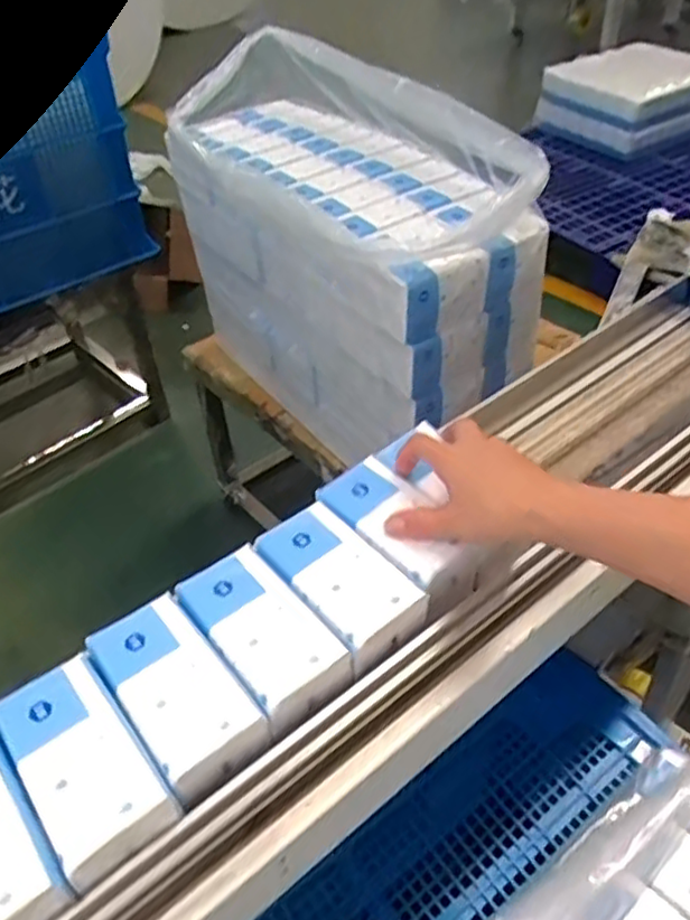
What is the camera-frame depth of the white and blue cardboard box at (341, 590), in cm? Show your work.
Edges: (294, 516), (400, 646)
Real span across the line of sight ≈ 12.2 cm
Apparent span = √((400 - 294)² + (646 - 516)²) = 168 px
Focal length ≈ 720 px
Distance from the camera = focal length · real span / apparent span = 720 · 12.2 / 168 = 52.3 cm
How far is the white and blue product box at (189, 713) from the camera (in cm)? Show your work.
Edges: (131, 613), (232, 775)
Real span across the line of sight ≈ 12.3 cm
Apparent span = √((232 - 131)² + (775 - 613)²) = 191 px
Distance from the camera = focal length · real span / apparent span = 720 · 12.3 / 191 = 46.4 cm
